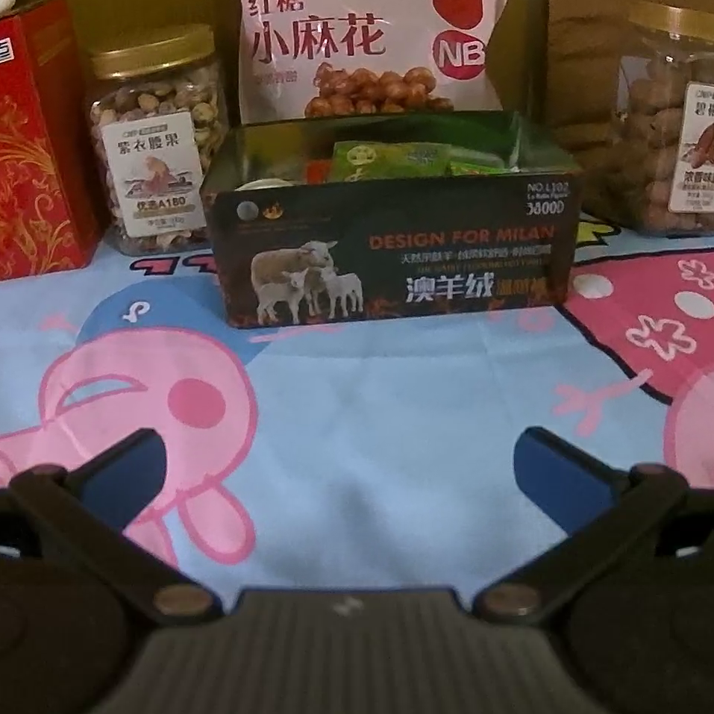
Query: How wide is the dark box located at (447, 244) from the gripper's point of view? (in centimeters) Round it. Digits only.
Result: 19
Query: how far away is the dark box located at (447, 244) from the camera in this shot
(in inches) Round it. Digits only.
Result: 11
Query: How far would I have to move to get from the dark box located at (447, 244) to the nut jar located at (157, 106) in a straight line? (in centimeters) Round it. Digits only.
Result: 21
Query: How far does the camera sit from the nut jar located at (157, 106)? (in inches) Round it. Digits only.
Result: 13
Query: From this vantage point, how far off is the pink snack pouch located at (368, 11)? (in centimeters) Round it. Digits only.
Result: 36
